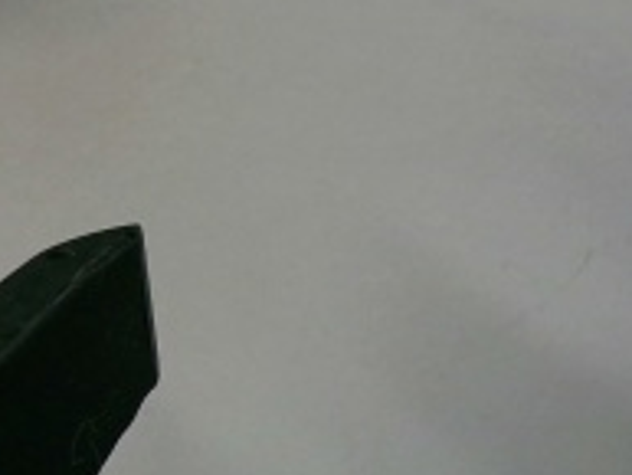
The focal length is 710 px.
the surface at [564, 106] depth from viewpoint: 17 cm
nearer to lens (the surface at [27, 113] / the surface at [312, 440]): the surface at [312, 440]
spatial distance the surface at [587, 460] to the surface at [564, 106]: 9 cm
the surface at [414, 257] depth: 16 cm
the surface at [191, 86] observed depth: 22 cm
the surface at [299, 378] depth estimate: 15 cm
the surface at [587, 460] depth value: 12 cm
